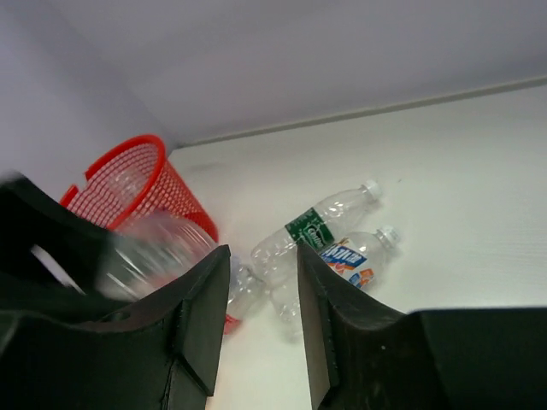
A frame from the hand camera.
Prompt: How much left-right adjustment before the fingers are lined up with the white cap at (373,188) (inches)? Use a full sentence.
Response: Centering the tool tip on the white cap at (373,188) calls for a sideways translation of 6.3 inches right.

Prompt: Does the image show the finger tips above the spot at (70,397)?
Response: Yes.

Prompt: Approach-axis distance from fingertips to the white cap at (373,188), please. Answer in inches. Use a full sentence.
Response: Depth-wise, along the approach, the white cap at (373,188) lies in front of the fingers by 11.0 inches.

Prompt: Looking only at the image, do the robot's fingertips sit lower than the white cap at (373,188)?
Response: Yes.

